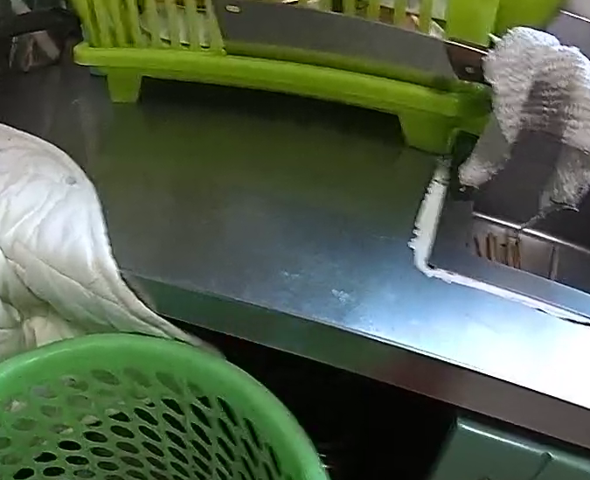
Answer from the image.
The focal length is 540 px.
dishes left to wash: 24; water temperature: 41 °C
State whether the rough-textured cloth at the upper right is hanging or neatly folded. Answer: Hanging
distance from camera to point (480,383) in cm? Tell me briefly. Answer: About 25.9 centimetres from the camera.
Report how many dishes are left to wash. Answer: 24 dishes
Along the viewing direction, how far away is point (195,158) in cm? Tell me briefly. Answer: It's roughly 41.4 centimetres from the lens.
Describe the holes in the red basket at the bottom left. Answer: The basket is green, not red, and its holes are rounded ovals.
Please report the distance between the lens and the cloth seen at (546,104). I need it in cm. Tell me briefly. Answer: Maybe 32.4 centimetres.
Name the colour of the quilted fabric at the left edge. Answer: White
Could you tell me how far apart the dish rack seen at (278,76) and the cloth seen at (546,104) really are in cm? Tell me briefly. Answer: They're about 20.8 centimetres apart.
